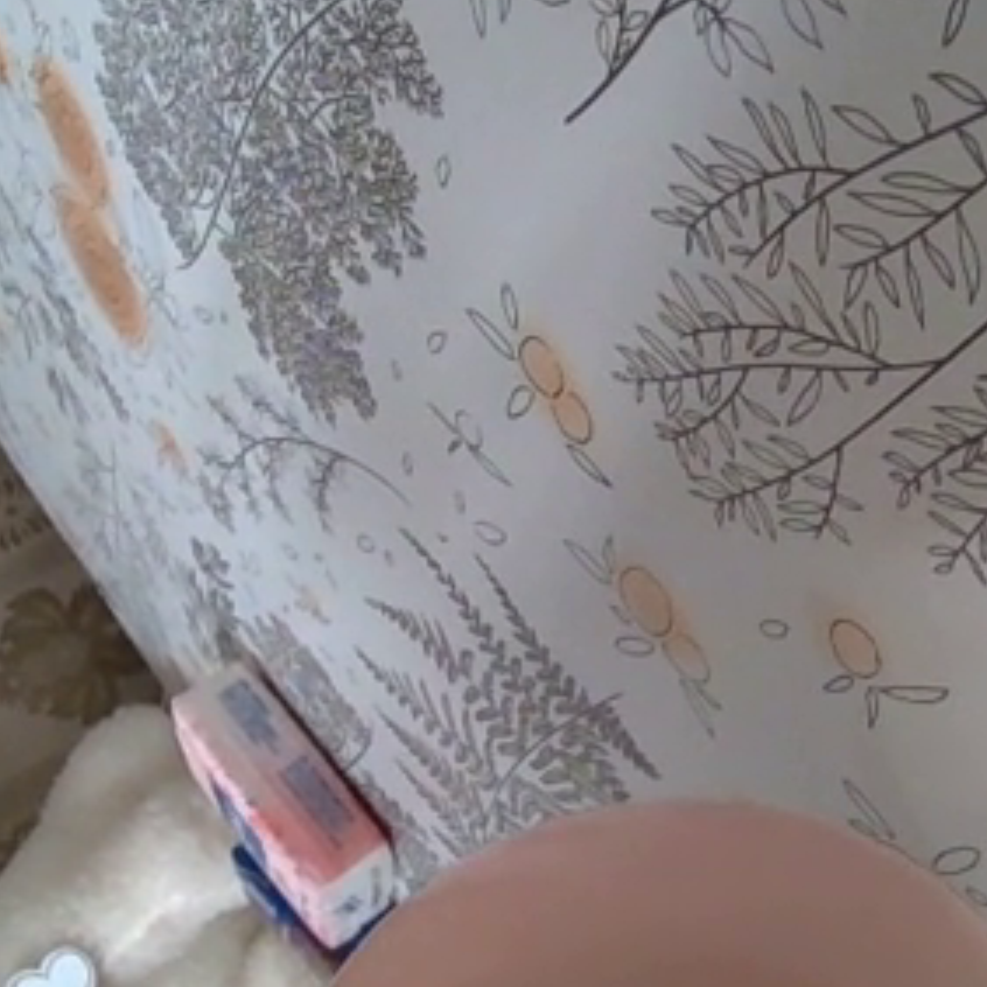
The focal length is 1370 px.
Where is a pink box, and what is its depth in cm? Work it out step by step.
Location: (320, 848)
Endpoints: (241, 835), (331, 768)
Size in pixels = sqrt((331 - 241)**2 + (835 - 768)**2) = 112 px
True size ~ 3.1 cm
Depth = focal length * true size / size in pixels = 1370 * 3.1 / 112 = 37.9 cm
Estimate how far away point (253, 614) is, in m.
0.381
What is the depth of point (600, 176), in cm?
15.5
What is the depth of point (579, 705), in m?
0.238
